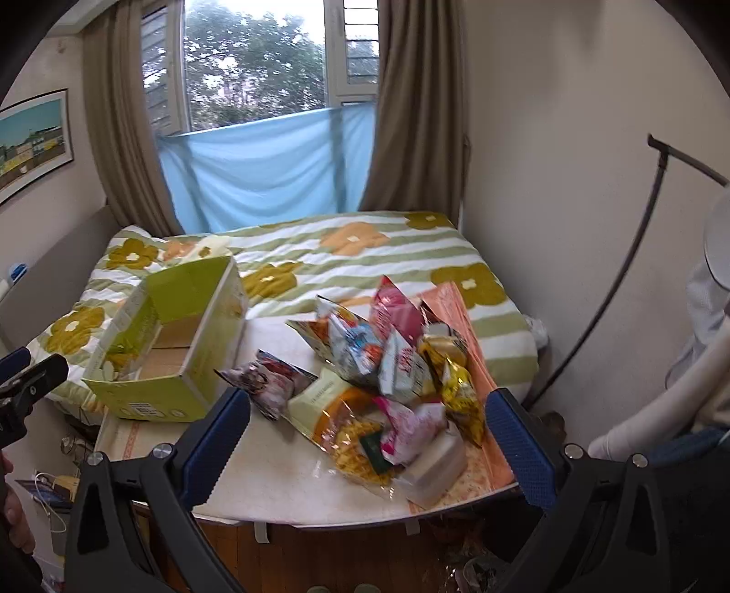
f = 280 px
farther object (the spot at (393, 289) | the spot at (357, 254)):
The spot at (357, 254)
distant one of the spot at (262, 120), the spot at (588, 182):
The spot at (262, 120)
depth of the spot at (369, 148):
136.6 cm
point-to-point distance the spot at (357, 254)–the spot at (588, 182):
84.0 cm
